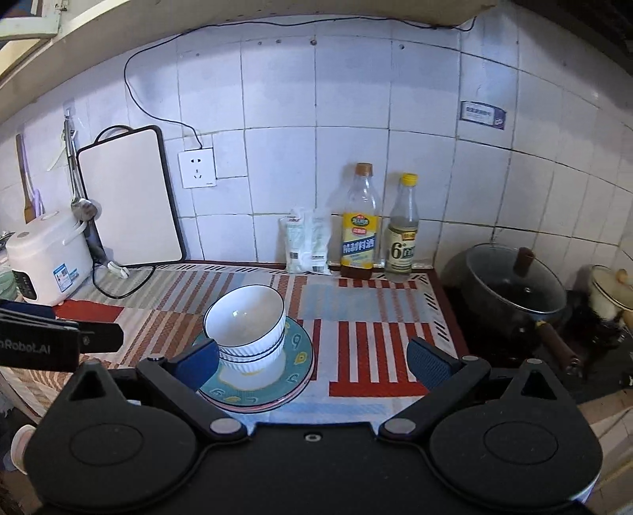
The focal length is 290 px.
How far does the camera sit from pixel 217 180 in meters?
0.640

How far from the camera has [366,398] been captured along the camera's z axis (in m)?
0.426

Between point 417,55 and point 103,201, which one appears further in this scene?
point 103,201

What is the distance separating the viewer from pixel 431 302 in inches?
24.09

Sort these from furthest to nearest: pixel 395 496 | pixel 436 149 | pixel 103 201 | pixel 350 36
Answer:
pixel 103 201 > pixel 436 149 > pixel 350 36 > pixel 395 496

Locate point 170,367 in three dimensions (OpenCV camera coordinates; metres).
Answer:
(-0.051, 0.033, 0.094)

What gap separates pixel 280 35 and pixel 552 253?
2.973 ft

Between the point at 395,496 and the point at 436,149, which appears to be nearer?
the point at 395,496

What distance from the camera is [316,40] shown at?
448mm

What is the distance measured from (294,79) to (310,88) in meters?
0.038

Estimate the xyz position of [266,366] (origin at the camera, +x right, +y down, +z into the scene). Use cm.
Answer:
(-6.7, 13.3, 41.4)

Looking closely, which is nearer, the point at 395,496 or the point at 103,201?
the point at 395,496

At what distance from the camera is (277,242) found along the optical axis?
72.3cm

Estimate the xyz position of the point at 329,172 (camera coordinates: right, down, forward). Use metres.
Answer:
(0.038, -0.223, 0.614)

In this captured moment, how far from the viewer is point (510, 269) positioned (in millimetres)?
520

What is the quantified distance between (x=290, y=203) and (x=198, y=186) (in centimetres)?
22.6

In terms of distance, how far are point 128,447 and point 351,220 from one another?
60.0cm

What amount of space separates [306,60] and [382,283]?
0.520m

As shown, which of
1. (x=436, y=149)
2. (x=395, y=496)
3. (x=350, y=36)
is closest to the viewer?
(x=395, y=496)

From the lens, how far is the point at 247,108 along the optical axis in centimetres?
54.0

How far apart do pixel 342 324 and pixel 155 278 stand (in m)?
0.493

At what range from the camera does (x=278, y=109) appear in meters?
0.540

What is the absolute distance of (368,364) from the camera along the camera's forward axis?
1.581 feet
